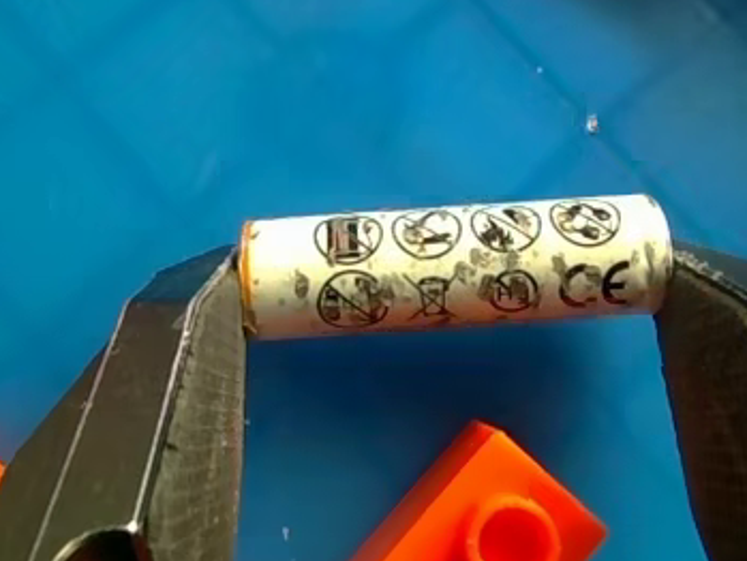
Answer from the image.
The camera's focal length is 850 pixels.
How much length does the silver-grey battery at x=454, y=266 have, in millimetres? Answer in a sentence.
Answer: At its longest, the silver-grey battery at x=454, y=266 measures roughly 49 mm.
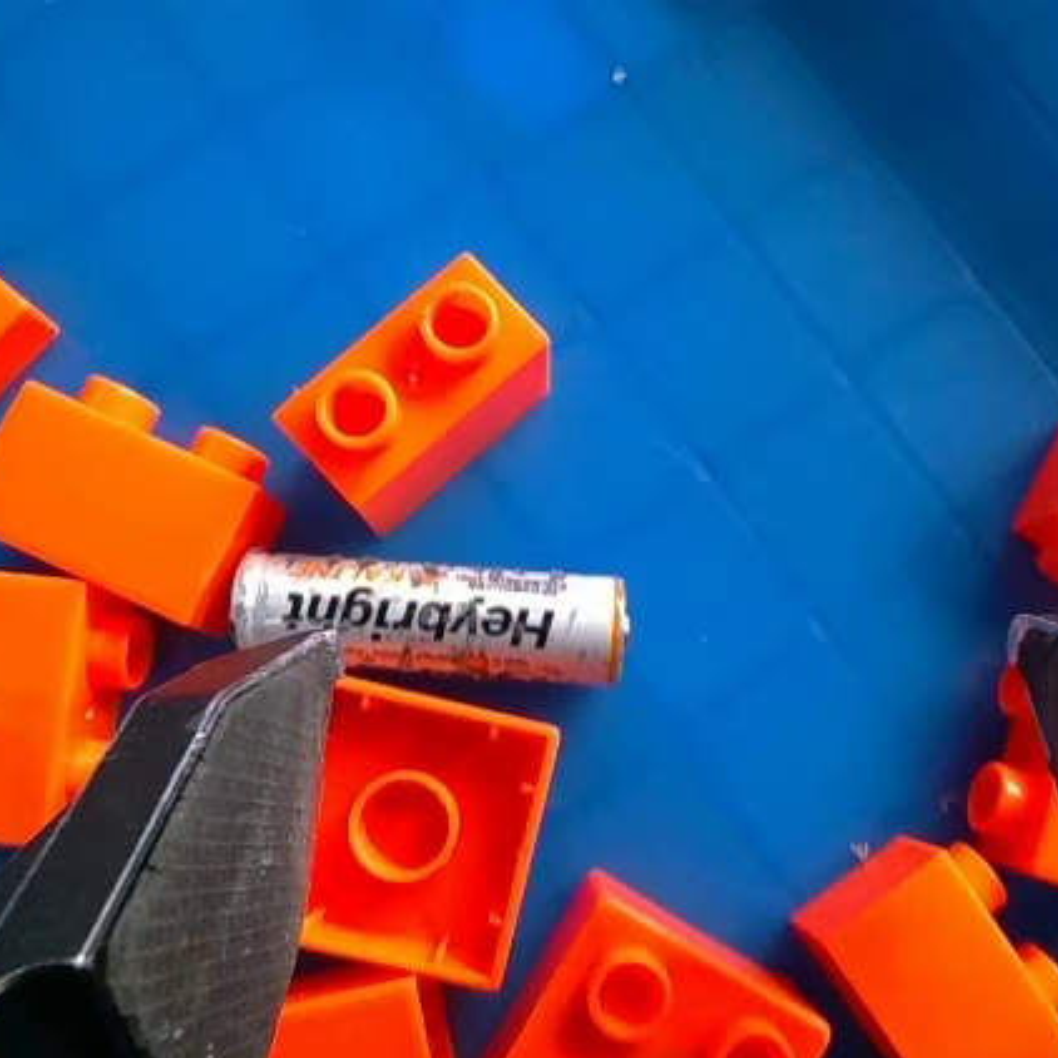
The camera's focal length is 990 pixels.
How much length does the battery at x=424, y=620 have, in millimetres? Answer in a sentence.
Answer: At its longest, the battery at x=424, y=620 measures roughly 46 mm.
